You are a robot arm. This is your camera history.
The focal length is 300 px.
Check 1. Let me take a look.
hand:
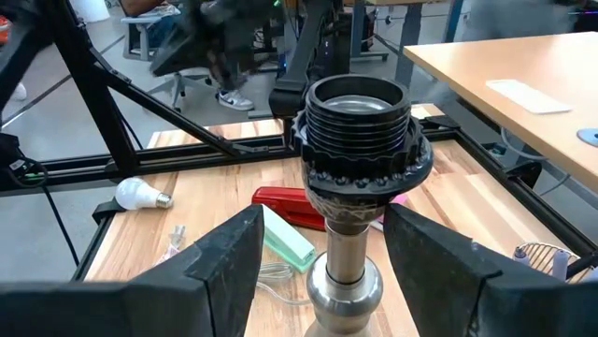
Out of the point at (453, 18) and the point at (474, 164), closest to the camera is the point at (474, 164).
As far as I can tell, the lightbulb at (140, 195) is 21 inches from the camera.
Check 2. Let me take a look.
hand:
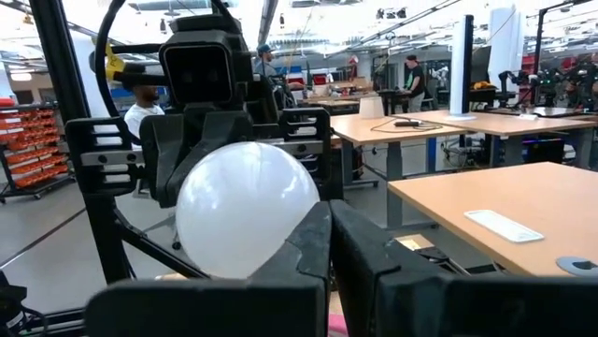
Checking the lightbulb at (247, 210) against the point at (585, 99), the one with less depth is the lightbulb at (247, 210).
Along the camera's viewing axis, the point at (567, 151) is 99 inches out.
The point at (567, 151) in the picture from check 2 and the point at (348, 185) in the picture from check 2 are 73 inches apart.
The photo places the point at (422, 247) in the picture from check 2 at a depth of 30 inches.
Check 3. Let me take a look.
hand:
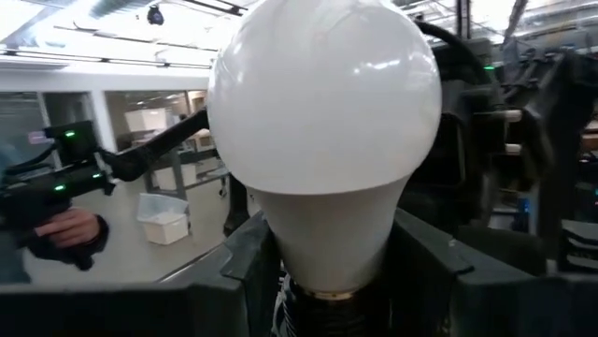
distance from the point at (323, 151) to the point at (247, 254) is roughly 1 inch
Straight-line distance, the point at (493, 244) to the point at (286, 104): 5 inches.
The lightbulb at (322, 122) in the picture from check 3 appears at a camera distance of 2 inches.
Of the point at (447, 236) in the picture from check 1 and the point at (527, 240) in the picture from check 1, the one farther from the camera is the point at (527, 240) in the picture from check 1.
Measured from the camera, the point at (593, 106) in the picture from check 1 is 25 inches away.
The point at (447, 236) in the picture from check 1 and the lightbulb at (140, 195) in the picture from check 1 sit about 21 inches from each other.
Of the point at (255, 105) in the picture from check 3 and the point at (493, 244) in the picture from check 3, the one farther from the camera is the point at (493, 244) in the picture from check 3.
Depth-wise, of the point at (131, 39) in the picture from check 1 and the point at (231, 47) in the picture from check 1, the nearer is the point at (231, 47) in the picture from check 1.
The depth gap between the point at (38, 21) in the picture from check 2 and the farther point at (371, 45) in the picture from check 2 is 171 inches.
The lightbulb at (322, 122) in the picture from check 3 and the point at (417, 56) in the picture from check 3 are 1 inch apart.
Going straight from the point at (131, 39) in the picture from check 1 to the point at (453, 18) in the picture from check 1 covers 109 inches.
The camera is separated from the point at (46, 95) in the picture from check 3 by 154 inches.
